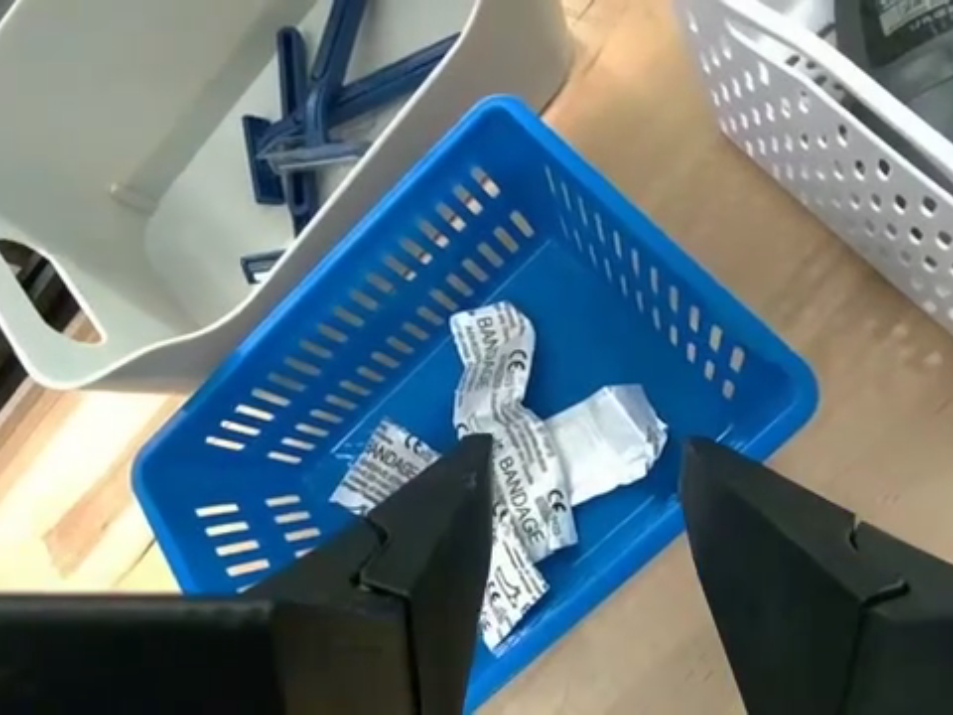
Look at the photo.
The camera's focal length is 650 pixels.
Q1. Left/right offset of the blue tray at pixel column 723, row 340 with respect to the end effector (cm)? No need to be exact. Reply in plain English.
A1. The lateral shift required before the jaws line up with the blue tray at pixel column 723, row 340 is 3 centimetres to the right.

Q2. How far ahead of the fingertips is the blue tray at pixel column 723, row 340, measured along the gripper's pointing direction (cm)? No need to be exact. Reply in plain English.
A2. Counting only the direction the gripper points, the blue tray at pixel column 723, row 340 is ahead of the jaw tips by 5 centimetres.

